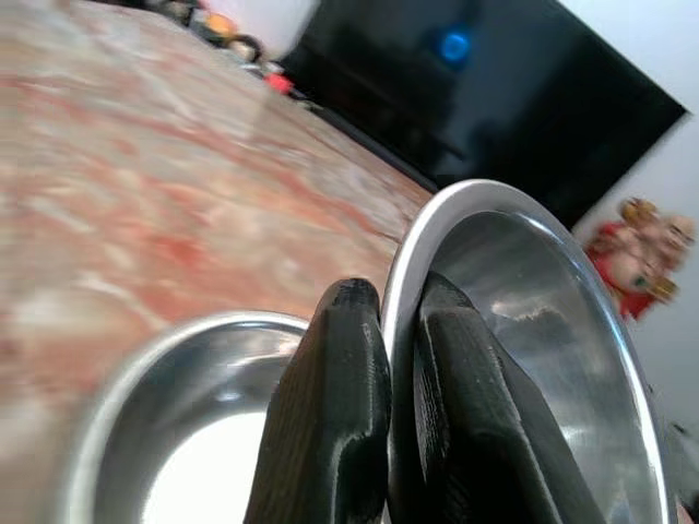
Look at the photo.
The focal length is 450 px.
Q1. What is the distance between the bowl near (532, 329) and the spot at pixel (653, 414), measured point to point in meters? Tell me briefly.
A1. About 0.053 metres apart.

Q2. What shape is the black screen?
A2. Rectangular.

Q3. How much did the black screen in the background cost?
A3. The photo doesn't show what the screen cost, so I can't tell.

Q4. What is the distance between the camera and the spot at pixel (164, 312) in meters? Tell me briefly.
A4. 0.245 metres from the camera.

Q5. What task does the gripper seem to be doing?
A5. It seems to be picking up or moving a metal bowl, holding it by the rim.

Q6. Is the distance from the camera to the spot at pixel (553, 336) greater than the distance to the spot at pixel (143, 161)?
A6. no

